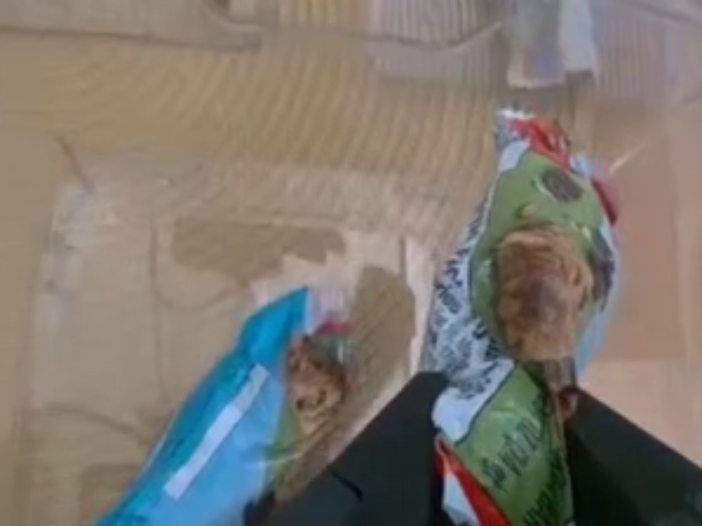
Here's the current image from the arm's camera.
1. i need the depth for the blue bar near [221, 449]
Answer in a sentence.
The range from the camera to the blue bar near [221, 449] is 19.7 cm.
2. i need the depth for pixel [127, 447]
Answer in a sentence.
The range from the camera to pixel [127, 447] is 22.0 cm.
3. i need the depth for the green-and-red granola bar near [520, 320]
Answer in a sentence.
The range from the camera to the green-and-red granola bar near [520, 320] is 9.7 cm.
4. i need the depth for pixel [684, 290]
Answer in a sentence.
The range from the camera to pixel [684, 290] is 25.8 cm.
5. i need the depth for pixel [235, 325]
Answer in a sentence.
The range from the camera to pixel [235, 325] is 23.2 cm.
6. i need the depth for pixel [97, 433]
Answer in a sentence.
The range from the camera to pixel [97, 433] is 22.0 cm.
